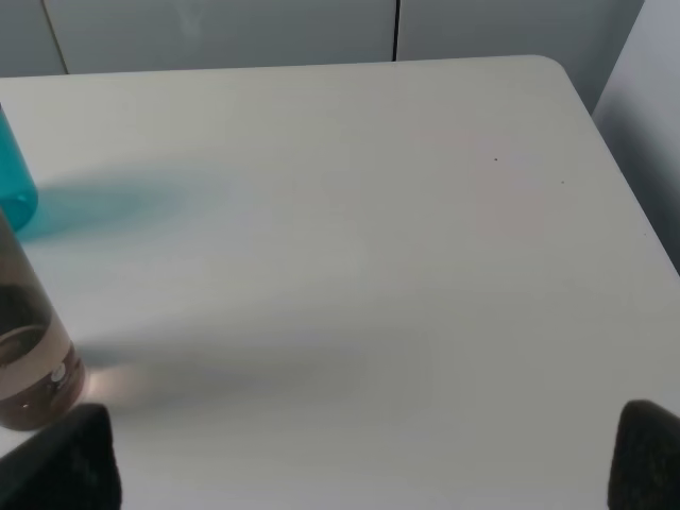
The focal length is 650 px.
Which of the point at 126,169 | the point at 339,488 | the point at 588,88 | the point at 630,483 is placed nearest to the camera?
the point at 630,483

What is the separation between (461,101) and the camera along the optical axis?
62.6 cm

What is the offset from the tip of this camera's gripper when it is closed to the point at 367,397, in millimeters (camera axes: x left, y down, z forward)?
(-13, 60, 291)

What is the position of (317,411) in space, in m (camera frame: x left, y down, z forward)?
(0.016, 0.097, 0.404)

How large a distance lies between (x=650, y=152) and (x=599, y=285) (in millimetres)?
282

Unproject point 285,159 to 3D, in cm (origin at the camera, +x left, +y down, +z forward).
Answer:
(5.0, -8.3, 56.2)

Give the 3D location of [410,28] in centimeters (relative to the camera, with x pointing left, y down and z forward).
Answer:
(-7.8, -26.1, 74.6)

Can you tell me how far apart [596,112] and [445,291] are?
0.461 meters

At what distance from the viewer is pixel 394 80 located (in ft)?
2.119

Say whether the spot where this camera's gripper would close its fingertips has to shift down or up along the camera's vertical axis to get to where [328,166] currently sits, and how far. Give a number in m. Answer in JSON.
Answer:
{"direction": "up", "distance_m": 0.107}

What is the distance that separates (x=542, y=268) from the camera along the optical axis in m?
0.488

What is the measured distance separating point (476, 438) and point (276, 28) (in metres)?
0.527

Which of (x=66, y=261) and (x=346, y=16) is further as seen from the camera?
(x=346, y=16)

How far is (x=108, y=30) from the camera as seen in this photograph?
0.729 m

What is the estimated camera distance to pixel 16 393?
13.94 inches

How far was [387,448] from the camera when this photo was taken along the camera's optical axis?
1.278ft

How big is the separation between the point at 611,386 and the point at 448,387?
106 millimetres

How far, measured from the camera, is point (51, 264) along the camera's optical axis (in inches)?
18.73

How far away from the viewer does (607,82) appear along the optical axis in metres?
0.785

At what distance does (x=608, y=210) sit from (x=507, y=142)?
109mm

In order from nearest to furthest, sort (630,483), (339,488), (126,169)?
(630,483) < (339,488) < (126,169)

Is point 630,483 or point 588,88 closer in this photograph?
point 630,483

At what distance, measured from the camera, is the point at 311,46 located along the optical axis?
0.758 meters

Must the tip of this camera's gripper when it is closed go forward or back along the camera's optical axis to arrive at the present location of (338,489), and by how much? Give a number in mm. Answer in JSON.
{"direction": "forward", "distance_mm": 253}

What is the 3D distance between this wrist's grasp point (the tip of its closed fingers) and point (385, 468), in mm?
279

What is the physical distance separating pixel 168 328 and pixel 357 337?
0.129 m
